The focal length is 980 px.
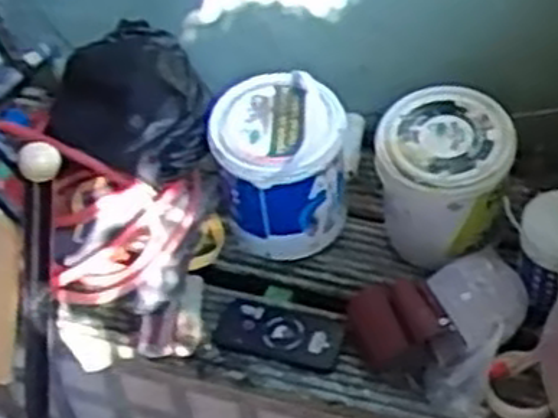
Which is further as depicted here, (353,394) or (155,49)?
(155,49)

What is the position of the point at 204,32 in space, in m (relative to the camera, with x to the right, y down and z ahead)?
(-0.108, -0.255, 1.428)

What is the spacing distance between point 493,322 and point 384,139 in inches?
10.63

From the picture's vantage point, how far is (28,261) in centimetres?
111.5

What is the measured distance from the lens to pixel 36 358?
122.1 centimetres

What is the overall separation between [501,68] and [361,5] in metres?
0.25

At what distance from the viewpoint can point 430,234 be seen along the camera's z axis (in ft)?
4.21

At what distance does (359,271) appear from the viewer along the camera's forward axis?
136.3cm

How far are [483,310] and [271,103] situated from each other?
1.254 feet

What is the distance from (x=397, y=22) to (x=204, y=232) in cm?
40.6

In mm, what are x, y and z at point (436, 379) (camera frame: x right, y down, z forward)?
(193, 210, 1207)

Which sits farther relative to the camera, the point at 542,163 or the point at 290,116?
the point at 542,163

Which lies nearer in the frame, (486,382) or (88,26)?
(486,382)

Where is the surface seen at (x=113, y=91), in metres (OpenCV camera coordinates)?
(-0.225, -0.160, 1.358)

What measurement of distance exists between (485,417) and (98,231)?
56.5 centimetres

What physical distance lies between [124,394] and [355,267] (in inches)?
13.82

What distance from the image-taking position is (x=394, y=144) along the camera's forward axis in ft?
4.06

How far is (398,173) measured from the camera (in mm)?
1234

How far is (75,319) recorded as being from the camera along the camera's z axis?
1.30m

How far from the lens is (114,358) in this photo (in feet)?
4.23

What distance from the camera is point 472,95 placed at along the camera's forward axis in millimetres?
1287
